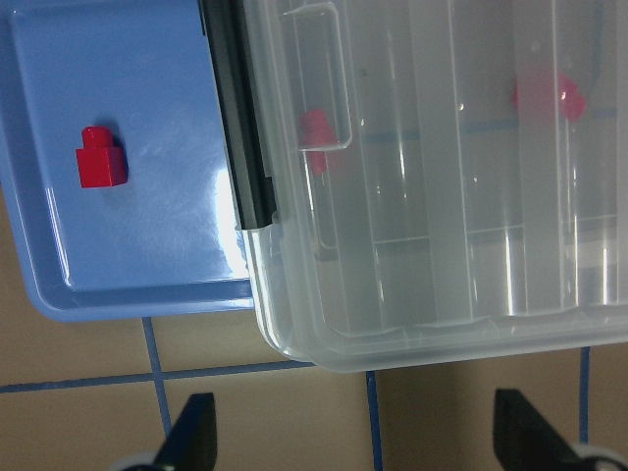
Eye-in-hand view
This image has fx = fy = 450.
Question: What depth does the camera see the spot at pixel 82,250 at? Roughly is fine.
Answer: 48 cm

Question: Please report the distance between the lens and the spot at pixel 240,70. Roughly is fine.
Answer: 28 cm

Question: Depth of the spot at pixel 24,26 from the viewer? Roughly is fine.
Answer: 43 cm

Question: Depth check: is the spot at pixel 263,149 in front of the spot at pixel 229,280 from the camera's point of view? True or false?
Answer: true

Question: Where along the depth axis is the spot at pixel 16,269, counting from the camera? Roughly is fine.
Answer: 49 cm

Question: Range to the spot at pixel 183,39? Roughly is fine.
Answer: 44 cm

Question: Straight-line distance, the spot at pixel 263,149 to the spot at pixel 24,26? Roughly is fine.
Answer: 32 cm

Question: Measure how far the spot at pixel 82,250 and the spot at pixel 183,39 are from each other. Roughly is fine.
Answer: 24 cm

